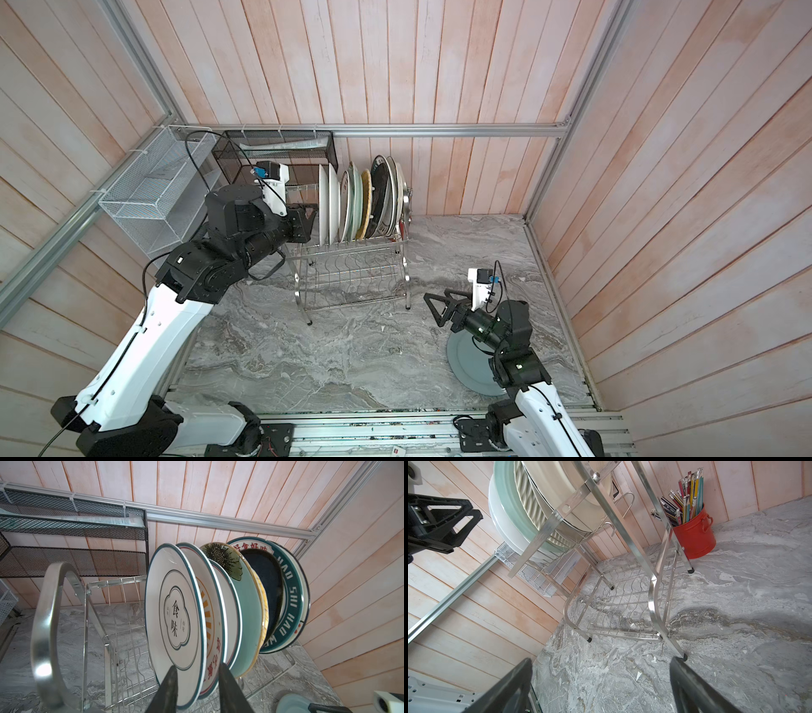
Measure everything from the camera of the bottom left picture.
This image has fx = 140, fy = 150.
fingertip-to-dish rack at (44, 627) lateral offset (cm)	12.7 to the left
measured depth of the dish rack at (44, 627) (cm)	11.7
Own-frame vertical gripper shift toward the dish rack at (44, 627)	up
